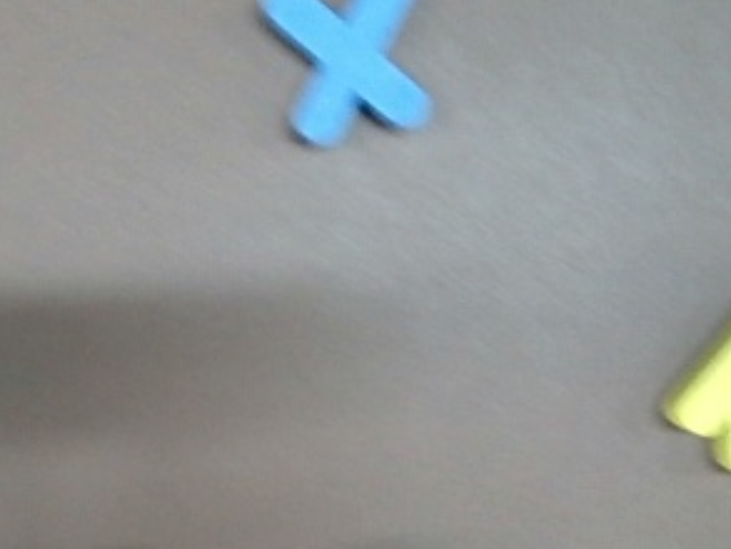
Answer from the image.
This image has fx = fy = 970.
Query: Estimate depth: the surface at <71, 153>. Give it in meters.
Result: I'd estimate 0.180 m.
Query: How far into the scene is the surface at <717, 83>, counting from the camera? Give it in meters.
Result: About 0.195 m from the camera.
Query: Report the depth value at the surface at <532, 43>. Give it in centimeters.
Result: That's 19.0 cm.
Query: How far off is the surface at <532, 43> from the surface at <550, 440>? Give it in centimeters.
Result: Around 7.5 cm, point to point.
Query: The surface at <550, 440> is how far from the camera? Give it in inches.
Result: It's roughly 7.5 in from the lens.
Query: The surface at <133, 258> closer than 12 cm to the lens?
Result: Nope
